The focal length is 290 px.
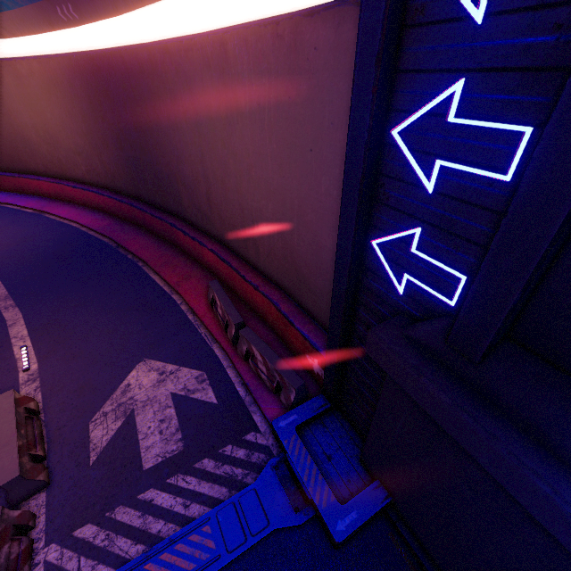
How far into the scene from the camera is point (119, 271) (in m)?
12.7

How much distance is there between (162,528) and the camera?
18.0 feet

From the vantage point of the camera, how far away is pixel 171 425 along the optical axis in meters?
7.11

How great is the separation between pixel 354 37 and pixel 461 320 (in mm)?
4036

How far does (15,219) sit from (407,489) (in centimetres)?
2367

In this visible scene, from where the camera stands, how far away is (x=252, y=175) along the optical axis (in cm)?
783

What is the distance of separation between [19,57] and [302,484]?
23499mm

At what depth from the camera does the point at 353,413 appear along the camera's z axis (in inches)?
256

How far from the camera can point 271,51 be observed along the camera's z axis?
18.2 feet

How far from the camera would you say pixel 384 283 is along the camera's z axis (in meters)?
4.29

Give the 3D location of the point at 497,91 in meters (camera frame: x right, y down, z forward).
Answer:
(1.78, -1.63, 2.39)

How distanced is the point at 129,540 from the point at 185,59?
38.0 feet

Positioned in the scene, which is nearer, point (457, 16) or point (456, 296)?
point (457, 16)

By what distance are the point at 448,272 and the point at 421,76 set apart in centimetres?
208

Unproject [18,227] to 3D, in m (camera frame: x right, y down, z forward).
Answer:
(-15.56, -3.40, 16.62)

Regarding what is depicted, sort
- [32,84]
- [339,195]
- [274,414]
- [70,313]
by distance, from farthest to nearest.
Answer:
[32,84], [70,313], [274,414], [339,195]

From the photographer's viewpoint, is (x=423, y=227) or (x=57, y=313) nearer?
(x=423, y=227)

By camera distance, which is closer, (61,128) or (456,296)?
(456,296)

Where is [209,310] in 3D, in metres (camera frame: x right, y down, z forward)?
(-2.74, 0.91, 10.26)

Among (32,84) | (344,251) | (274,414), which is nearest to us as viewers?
(344,251)

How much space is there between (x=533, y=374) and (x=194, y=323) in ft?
29.9

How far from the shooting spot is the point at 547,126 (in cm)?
202

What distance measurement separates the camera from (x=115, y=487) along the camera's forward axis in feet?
19.9
